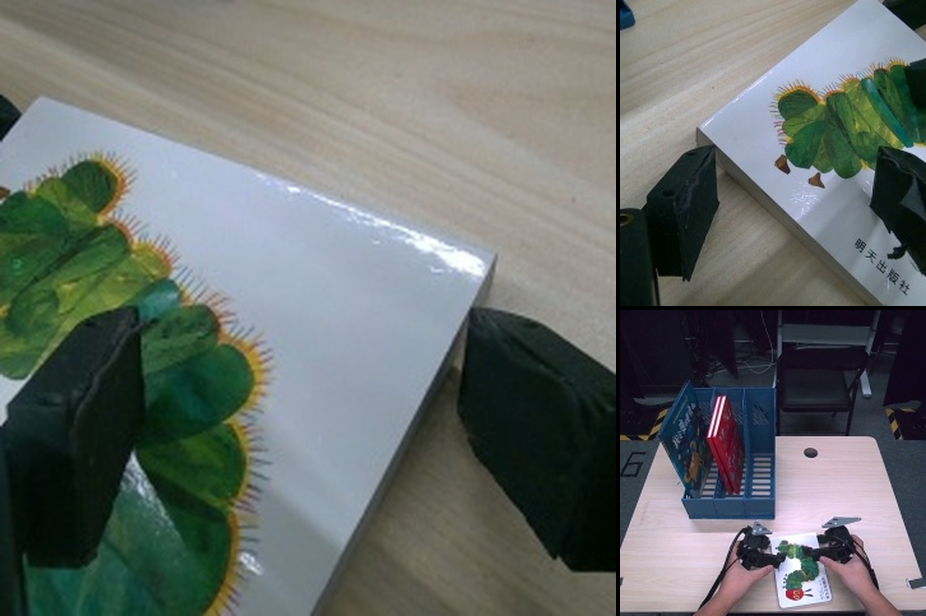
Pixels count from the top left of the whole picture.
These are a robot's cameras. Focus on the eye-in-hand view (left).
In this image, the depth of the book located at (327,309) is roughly 92 mm.
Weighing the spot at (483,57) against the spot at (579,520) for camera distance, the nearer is the spot at (579,520).
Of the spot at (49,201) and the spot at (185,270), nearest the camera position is the spot at (185,270).
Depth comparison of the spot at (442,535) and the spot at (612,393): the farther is the spot at (442,535).
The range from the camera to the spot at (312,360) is 89 mm.
